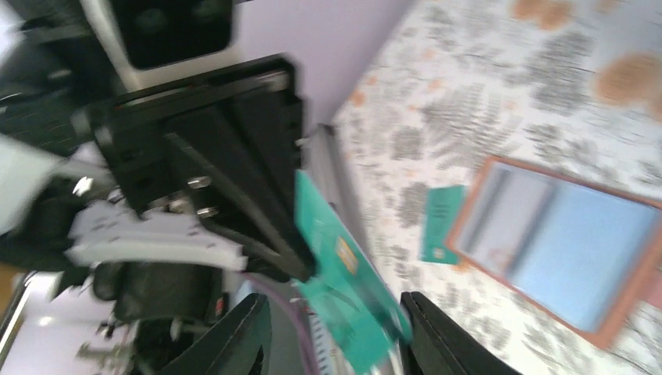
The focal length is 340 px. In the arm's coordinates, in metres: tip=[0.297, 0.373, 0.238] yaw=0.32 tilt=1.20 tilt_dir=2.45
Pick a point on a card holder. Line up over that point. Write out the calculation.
Card holder: at (557, 233)
Where the gripper would land: (373, 313)
Offset right in the picture ≈ -0.024 m, ignoring height (the point only appears right of the landing spot because of the viewpoint)
Offset up in the picture ≈ 0.075 m
Picture right, in the arm's axes = (cos(yaw), sin(yaw)) = (cos(0.32), sin(0.32)) = (0.949, 0.315)
Picture up, in the arm's axes = (-sin(yaw), cos(yaw)) = (-0.315, 0.949)
Move = offset right × picture right + offset up × picture up = -0.024 × (0.949, 0.315) + 0.075 × (-0.315, 0.949) = (-0.046, 0.064) m
Target = tip + move = (0.297, 0.373) + (-0.046, 0.064) = (0.251, 0.437) m
Length of the move = √((-0.046)² + 0.064²) = 0.079 m
Already lined up (within 0.02 m)? 0.079 ≥ 0.02, so no
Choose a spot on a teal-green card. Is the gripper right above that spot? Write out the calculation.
Teal-green card: at (444, 198)
Where the gripper would land: (373, 313)
Offset right in the picture ≈ -0.130 m, ignoring height (the point only appears right of the landing spot because of the viewpoint)
Offset up in the picture ≈ 0.152 m
Picture right, in the arm's axes = (cos(yaw), sin(yaw)) = (cos(0.32), sin(0.32)) = (0.949, 0.315)
Picture up, in the arm's axes = (-sin(yaw), cos(yaw)) = (-0.315, 0.949)
Move = offset right × picture right + offset up × picture up = -0.130 × (0.949, 0.315) + 0.152 × (-0.315, 0.949) = (-0.171, 0.103) m
Target = tip + move = (0.297, 0.373) + (-0.171, 0.103) = (0.126, 0.476) m
Length of the move = √((-0.171)² + 0.103²) = 0.200 m
Lined up (within 0.02 m)? 0.200 ≥ 0.02, so no
